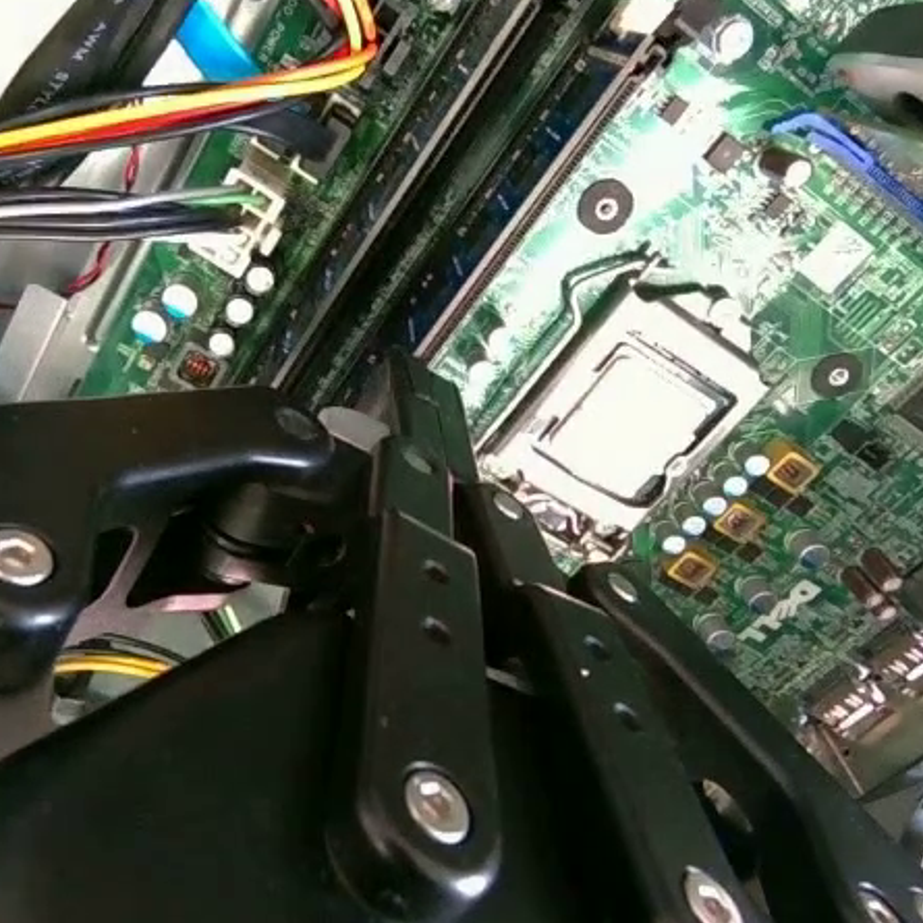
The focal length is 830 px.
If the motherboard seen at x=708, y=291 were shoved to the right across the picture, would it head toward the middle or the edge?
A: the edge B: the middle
A
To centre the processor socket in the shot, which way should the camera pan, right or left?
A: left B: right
B
